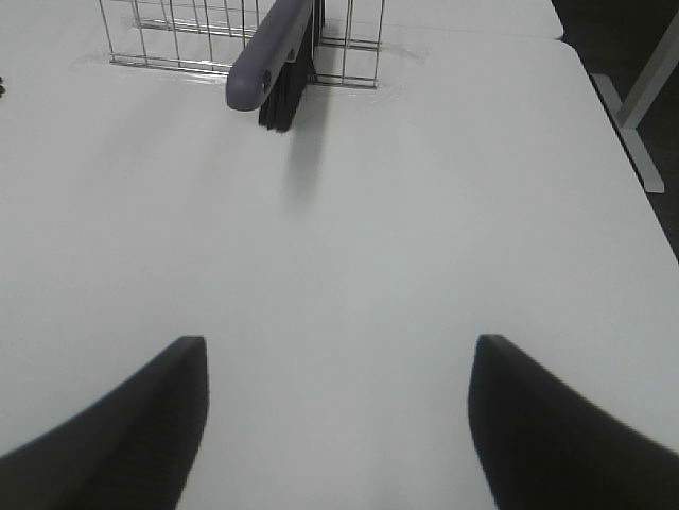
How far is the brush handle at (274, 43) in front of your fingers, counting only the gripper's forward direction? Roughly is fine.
0.34 metres.
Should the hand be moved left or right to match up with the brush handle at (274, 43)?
Left.
